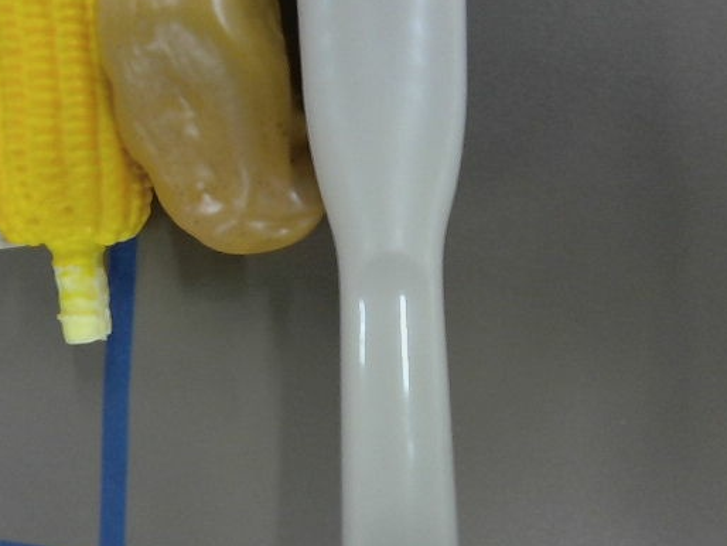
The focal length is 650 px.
Between point (60, 70) and point (457, 309), the one closer to the camera is point (60, 70).
Point (225, 294) has a depth from the camera of 9 inches.
Relative to the camera, point (198, 478) sits at a depth of 9 inches.
Seen from the camera, point (272, 391) lies at a depth of 9 inches.
